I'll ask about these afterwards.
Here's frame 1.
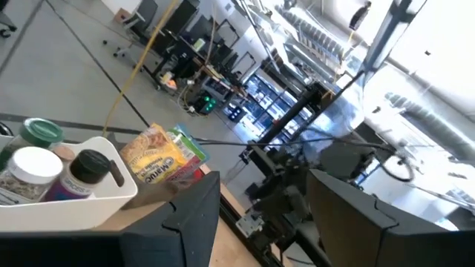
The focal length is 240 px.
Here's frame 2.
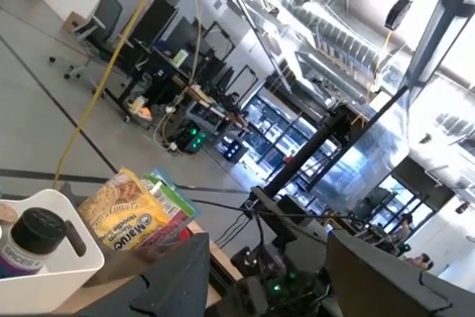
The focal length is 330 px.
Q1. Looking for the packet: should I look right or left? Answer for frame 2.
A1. left

